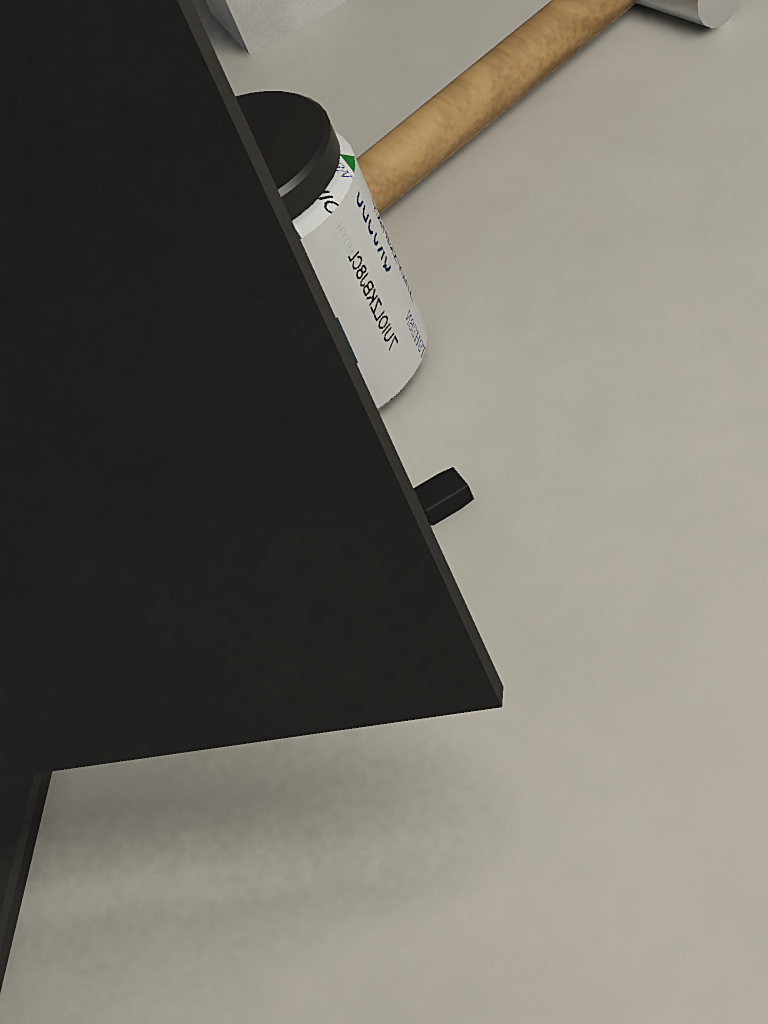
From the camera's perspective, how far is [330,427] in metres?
0.612

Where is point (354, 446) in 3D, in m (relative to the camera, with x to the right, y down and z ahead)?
(-0.008, -0.017, 0.616)

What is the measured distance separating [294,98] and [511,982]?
354mm

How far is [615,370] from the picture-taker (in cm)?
88.7

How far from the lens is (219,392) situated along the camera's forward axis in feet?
1.990

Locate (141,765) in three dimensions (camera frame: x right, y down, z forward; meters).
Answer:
(-0.087, 0.090, 0.824)

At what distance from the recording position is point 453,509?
2.819ft

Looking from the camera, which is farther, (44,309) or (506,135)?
(506,135)

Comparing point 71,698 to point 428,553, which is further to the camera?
point 71,698

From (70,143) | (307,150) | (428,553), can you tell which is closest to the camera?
(70,143)

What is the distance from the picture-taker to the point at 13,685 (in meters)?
0.703

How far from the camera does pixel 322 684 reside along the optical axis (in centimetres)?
69.0

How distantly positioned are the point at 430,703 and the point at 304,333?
0.491ft

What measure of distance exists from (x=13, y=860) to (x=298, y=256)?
310 mm

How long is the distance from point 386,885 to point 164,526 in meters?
0.169

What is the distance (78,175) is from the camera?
0.558m

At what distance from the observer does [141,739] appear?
0.717m

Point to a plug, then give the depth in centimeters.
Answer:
(443, 495), 85.7 centimeters
